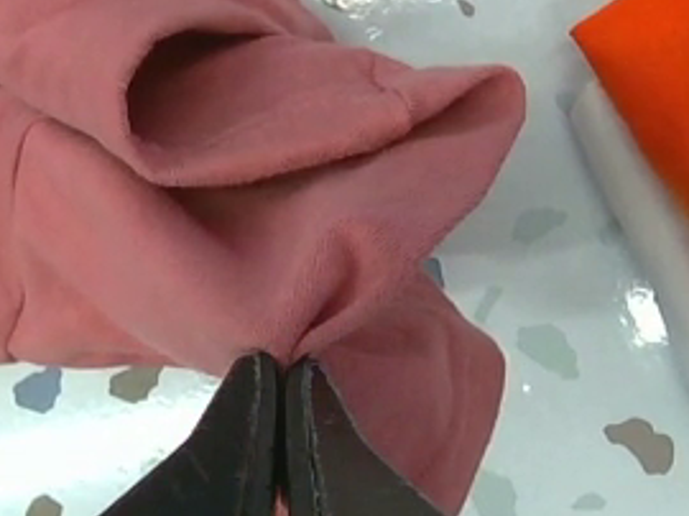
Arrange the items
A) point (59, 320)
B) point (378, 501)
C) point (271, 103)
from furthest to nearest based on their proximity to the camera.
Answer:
point (59, 320), point (271, 103), point (378, 501)

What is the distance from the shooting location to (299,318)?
6.02 inches

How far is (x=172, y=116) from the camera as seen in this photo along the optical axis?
8.45 inches

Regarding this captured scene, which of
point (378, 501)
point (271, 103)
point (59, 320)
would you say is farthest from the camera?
point (59, 320)

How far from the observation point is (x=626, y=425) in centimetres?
27.0

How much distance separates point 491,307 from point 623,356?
0.119 ft

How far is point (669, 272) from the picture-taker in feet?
0.793

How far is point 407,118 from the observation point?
0.182m

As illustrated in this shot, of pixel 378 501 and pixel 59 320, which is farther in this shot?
pixel 59 320

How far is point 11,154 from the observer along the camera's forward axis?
0.902 ft

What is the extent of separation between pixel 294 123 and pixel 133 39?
0.039 meters

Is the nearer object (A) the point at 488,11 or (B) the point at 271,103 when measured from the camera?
(B) the point at 271,103

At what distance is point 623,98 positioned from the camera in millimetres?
224

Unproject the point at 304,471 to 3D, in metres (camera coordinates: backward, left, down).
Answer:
(-0.098, 0.004, 0.021)

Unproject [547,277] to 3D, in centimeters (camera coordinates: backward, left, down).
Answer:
(-26.7, -5.3, 0.5)

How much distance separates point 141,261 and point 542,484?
0.452 ft

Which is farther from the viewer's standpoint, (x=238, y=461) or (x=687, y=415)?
(x=687, y=415)

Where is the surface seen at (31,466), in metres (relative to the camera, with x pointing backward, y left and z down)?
(-0.306, 0.097, 0.064)

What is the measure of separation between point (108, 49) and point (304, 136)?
0.160ft

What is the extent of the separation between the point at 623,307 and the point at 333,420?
0.168 m

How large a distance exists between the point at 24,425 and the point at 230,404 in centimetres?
20.7

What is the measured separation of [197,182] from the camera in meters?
0.188

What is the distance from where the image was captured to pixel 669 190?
0.747ft
